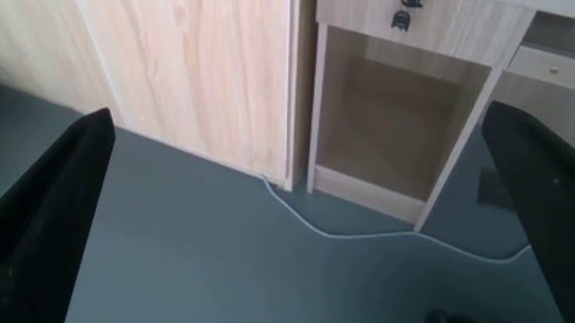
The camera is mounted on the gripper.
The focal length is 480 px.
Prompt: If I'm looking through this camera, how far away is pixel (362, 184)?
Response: about 40.9 inches

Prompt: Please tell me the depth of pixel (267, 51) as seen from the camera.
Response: about 30.8 inches

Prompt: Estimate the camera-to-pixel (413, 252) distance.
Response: about 41.7 inches

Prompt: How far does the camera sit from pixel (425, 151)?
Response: about 42.2 inches

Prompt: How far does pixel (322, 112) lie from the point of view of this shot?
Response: about 36.1 inches

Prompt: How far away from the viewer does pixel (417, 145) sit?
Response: about 42.5 inches

